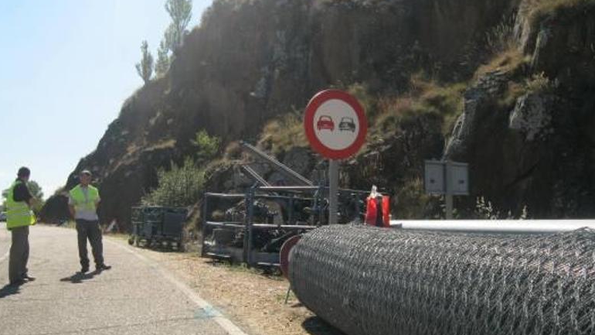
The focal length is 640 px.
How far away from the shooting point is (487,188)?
55.4 ft

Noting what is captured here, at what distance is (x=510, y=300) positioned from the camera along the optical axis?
3302mm

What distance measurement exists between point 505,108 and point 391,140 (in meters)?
5.50

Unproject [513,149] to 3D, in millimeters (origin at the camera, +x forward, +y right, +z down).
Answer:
(16623, 5572, -459)

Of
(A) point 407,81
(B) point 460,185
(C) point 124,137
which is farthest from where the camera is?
(C) point 124,137

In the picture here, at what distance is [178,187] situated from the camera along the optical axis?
3162 cm

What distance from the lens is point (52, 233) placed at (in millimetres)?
30884

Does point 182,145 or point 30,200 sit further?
point 182,145

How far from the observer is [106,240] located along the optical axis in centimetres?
2615

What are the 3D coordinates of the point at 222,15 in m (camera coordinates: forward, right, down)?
(42.66, -5.00, -10.10)

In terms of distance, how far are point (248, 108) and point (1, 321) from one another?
3058 centimetres

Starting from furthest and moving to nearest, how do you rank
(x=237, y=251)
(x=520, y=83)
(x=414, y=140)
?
1. (x=414, y=140)
2. (x=520, y=83)
3. (x=237, y=251)

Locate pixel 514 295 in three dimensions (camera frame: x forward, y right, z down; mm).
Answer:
(3301, 1107, 651)

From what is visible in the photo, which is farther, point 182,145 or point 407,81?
point 182,145

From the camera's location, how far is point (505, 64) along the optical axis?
1878 cm

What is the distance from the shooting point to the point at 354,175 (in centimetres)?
2217

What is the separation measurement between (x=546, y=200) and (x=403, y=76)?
1274 centimetres

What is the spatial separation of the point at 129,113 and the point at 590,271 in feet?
171

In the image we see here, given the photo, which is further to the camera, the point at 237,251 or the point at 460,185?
the point at 237,251

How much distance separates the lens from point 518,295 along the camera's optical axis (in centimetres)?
327

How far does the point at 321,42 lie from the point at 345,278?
2788cm

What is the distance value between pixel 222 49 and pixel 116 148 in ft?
51.3

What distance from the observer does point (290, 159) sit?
26452mm
